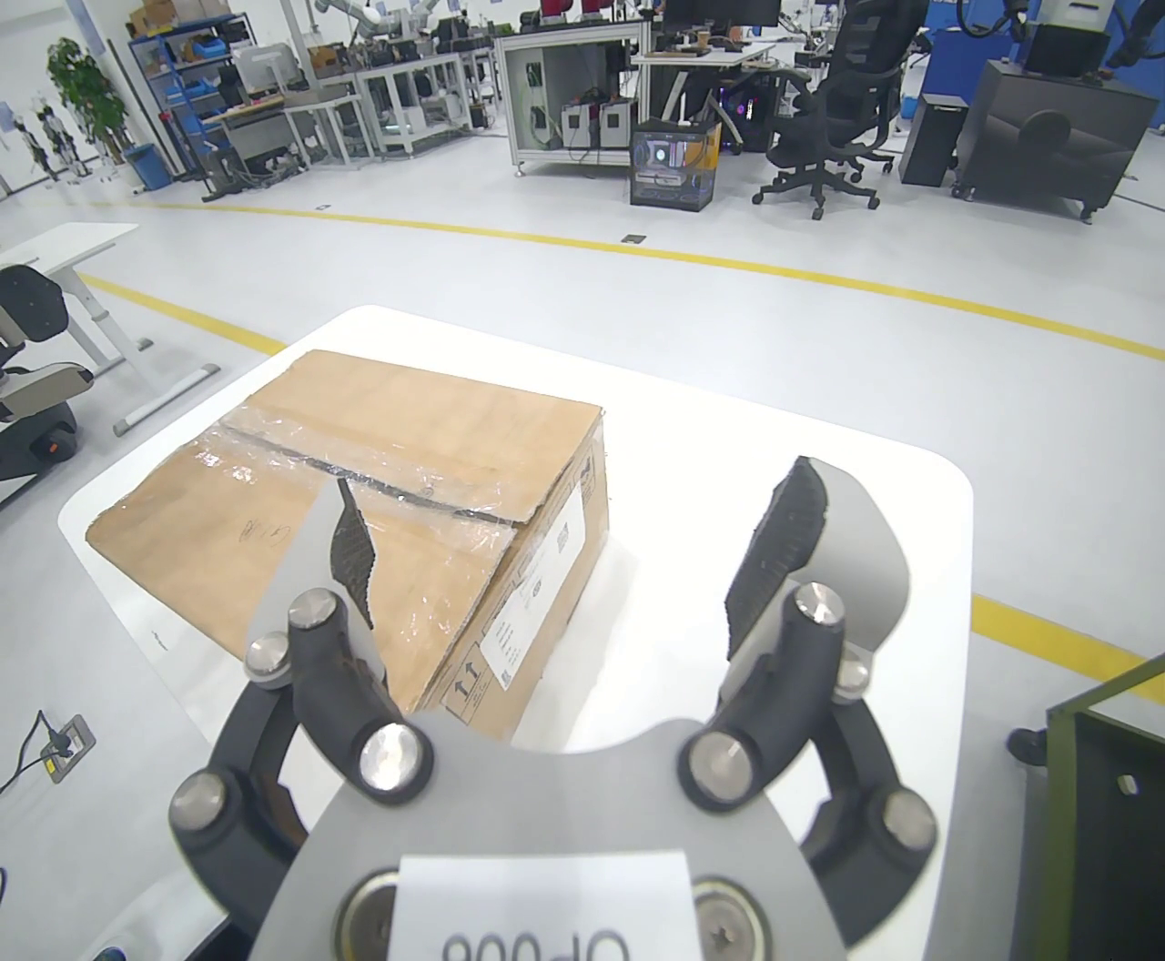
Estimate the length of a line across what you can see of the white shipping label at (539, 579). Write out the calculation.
Actual size ≈ 12.7 cm
Edge pixels: (492, 669), (582, 499)
Size in the image = √((582 - 492)² + (669 - 499)²) = 192 px
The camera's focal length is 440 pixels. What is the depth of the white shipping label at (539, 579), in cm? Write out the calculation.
Depth = focal length × actual size / size in the image = 440 × 12.7 / 192 = 29.1 cm
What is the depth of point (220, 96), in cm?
419.9
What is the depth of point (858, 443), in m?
0.472
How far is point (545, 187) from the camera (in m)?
3.072
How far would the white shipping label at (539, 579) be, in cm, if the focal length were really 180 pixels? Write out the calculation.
Depth = focal length × actual size / size in the image = 180 × 12.7 / 192 = 11.9 cm
